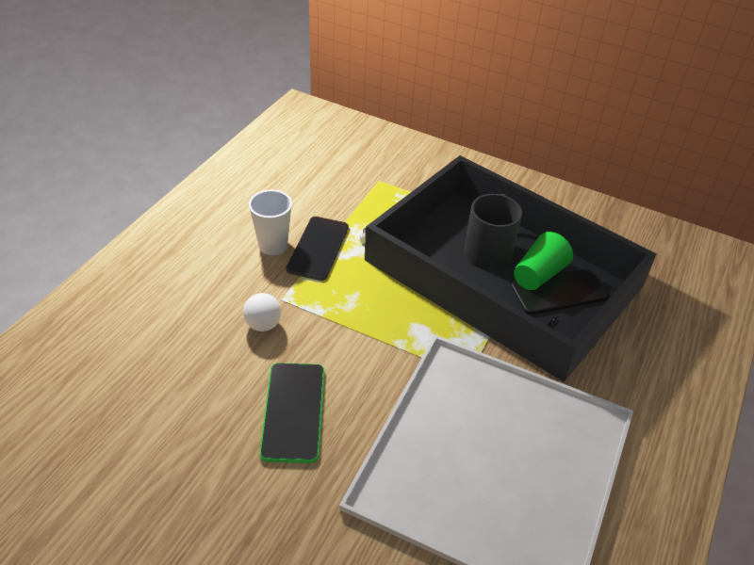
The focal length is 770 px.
**Question:** So how far away from us is the phone near column 293, row 413 in this picture?
(1) 0.50 m
(2) 2.20 m
(3) 1.05 m
**Answer:** 3

**Question:** Using depth, how far is the phone near column 293, row 413 from the surface at column 566, row 224?
(1) 0.21 m
(2) 0.56 m
(3) 0.34 m
**Answer:** 2

**Question:** i need the depth for the ball near column 262, row 312
(1) 4.64 m
(2) 0.55 m
(3) 2.28 m
(4) 1.12 m
**Answer:** 4

**Question:** How far is the surface at column 62, row 480 from me, looking through this camera?
(1) 0.58 m
(2) 0.34 m
(3) 0.97 m
**Answer:** 3

